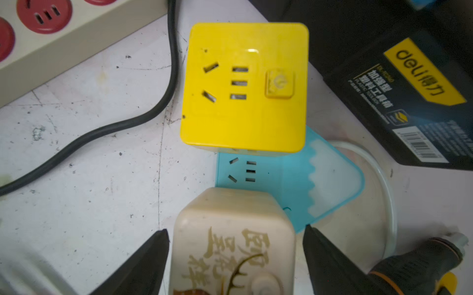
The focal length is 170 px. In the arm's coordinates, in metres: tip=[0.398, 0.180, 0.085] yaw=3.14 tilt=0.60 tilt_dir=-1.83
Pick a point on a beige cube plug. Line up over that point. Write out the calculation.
Beige cube plug: pixel (230, 243)
Spot straight below the gripper: (235, 238)
Offset right in the image ≈ -0.006 m
Offset up in the image ≈ 0.008 m (measured in the arm's xy plane; from this camera angle, the point appears below the landing spot)
Image right, in the arm's axes = (cos(yaw), sin(yaw)) = (cos(3.14), sin(3.14)) = (-1.000, 0.002)
Image up, in the arm's axes = (-sin(yaw), cos(yaw)) = (-0.002, -1.000)
Move = offset right · image right + offset up · image up = -0.006 · (-1.000, 0.002) + 0.008 · (-0.002, -1.000) = (0.006, -0.008) m
New position = tip + move = (0.398, 0.180) + (0.006, -0.008) = (0.404, 0.172) m
Length of the move = √(0.006² + (-0.008)²) = 0.010 m
Already lined up (within 0.02 m)? 0.010 < 0.02, so yes
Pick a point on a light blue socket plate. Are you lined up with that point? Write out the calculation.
Light blue socket plate: pixel (281, 173)
Spot straight below the gripper: (235, 238)
Offset right in the image ≈ 0.041 m
Offset up in the image ≈ 0.033 m
Image right, in the arm's axes = (cos(yaw), sin(yaw)) = (cos(3.14), sin(3.14)) = (-1.000, 0.002)
Image up, in the arm's axes = (-sin(yaw), cos(yaw)) = (-0.002, -1.000)
Move = offset right · image right + offset up · image up = 0.041 · (-1.000, 0.002) + 0.033 · (-0.002, -1.000) = (-0.041, -0.033) m
New position = tip + move = (0.398, 0.180) + (-0.041, -0.033) = (0.357, 0.147) m
Length of the move = √((-0.041)² + (-0.033)²) = 0.053 m
Lined up (within 0.02 m)? 0.053 ≥ 0.02, so no
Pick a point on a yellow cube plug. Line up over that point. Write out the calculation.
Yellow cube plug: pixel (245, 86)
Spot straight below the gripper: (235, 238)
Offset right in the image ≈ 0.001 m
Offset up in the image ≈ 0.074 m
Image right, in the arm's axes = (cos(yaw), sin(yaw)) = (cos(3.14), sin(3.14)) = (-1.000, 0.002)
Image up, in the arm's axes = (-sin(yaw), cos(yaw)) = (-0.002, -1.000)
Move = offset right · image right + offset up · image up = 0.001 · (-1.000, 0.002) + 0.074 · (-0.002, -1.000) = (-0.001, -0.074) m
New position = tip + move = (0.398, 0.180) + (-0.001, -0.074) = (0.397, 0.106) m
Length of the move = √((-0.001)² + (-0.074)²) = 0.074 m
Already lined up (within 0.02 m)? 0.074 ≥ 0.02, so no
